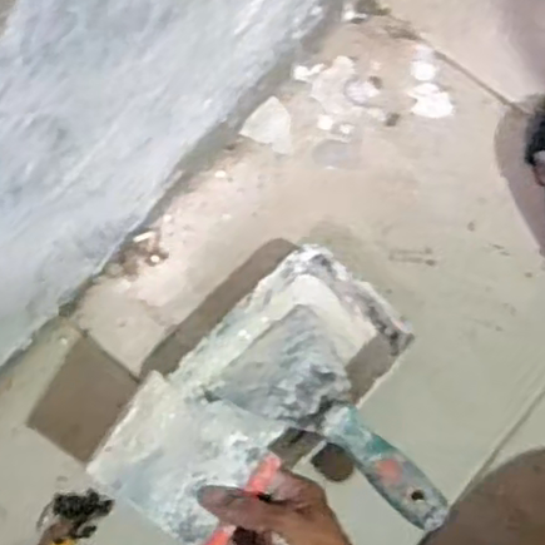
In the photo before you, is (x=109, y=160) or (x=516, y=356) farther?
(x=516, y=356)

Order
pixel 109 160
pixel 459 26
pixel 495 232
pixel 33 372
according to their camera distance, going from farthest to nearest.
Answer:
pixel 459 26, pixel 495 232, pixel 33 372, pixel 109 160

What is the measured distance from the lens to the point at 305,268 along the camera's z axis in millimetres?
665

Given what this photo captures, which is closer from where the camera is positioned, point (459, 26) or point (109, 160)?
point (109, 160)

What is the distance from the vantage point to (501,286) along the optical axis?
0.689m

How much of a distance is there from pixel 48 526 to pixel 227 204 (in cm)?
30.4

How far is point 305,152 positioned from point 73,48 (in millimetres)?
302

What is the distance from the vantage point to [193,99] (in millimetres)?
625

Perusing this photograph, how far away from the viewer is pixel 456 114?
74.7 centimetres

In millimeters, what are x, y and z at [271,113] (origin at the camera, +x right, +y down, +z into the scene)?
(-2, -140, 737)

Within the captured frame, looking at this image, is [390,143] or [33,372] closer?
[33,372]

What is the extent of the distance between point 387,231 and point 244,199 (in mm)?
124

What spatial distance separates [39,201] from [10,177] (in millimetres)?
45

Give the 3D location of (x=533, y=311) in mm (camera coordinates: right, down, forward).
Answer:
(212, 33, 686)

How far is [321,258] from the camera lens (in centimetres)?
65.4

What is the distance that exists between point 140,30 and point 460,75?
0.355 meters

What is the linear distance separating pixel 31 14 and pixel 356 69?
399mm

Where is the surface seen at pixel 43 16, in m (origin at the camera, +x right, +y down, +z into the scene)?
(-0.117, -0.130, 0.416)

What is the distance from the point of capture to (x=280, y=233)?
69.9 cm

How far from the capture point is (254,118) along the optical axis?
28.95 inches

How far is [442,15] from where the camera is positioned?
78.3 cm

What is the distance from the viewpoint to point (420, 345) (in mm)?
671

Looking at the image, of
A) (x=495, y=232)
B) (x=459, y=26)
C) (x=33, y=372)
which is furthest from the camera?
(x=459, y=26)
